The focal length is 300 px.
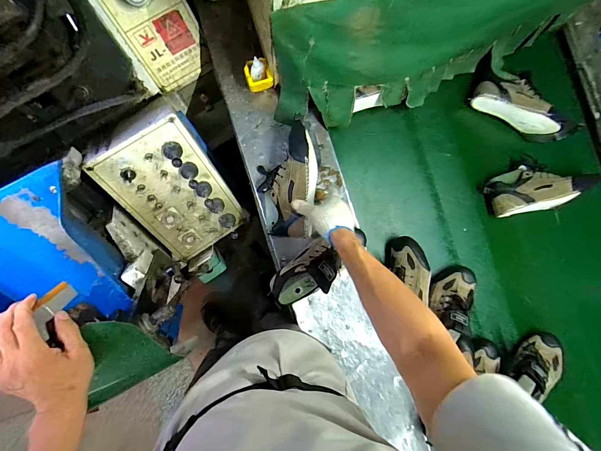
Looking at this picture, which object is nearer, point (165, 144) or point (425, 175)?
point (165, 144)

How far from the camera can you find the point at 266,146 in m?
0.775

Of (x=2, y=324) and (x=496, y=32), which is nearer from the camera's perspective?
(x=2, y=324)

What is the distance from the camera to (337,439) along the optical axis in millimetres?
263

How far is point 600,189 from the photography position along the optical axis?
37.02 inches

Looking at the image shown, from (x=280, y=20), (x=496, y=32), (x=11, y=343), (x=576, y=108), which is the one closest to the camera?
(x=11, y=343)

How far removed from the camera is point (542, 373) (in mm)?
736

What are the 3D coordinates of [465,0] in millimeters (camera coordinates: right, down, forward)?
(342, -465, 621)

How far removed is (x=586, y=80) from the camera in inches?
34.27

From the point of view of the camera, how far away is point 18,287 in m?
0.626

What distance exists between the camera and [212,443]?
12.44 inches

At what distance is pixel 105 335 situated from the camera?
0.444 metres

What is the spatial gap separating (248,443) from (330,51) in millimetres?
672

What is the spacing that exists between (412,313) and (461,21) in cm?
65.3

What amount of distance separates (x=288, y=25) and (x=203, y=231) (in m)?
0.524

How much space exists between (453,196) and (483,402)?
27.76 inches

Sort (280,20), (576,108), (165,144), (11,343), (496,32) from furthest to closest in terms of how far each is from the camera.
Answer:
(576,108), (496,32), (165,144), (280,20), (11,343)

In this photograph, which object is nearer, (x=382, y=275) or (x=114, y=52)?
(x=382, y=275)

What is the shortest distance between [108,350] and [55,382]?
7.0cm

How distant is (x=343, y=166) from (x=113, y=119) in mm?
618

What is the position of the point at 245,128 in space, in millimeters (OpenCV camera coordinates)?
(-141, -246, 770)

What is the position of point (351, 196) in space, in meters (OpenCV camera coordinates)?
(0.144, -0.081, 0.850)

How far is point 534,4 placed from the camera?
698mm
